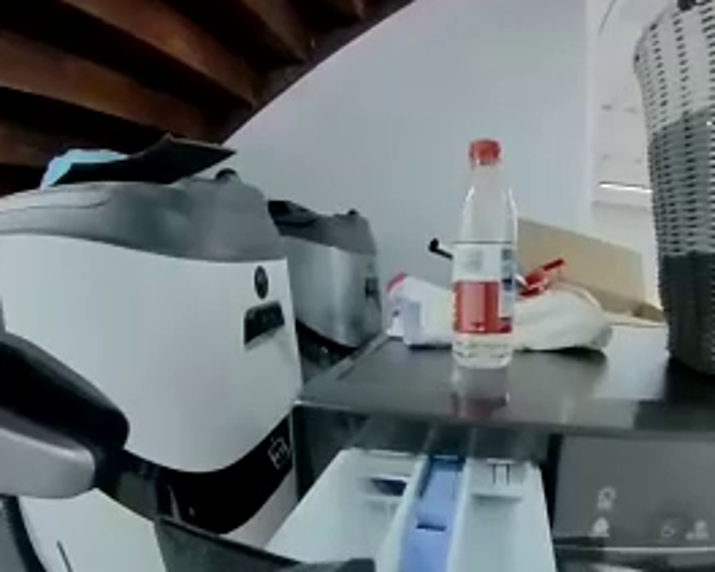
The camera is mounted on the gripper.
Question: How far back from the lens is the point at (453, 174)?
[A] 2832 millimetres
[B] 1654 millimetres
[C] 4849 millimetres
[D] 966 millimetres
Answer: B

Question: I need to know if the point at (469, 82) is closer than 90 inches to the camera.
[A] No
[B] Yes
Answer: B

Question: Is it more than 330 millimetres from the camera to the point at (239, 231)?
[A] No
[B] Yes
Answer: B

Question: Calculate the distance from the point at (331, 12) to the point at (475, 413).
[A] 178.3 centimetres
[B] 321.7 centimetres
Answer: A

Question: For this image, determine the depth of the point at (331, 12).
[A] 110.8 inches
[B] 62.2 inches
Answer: B

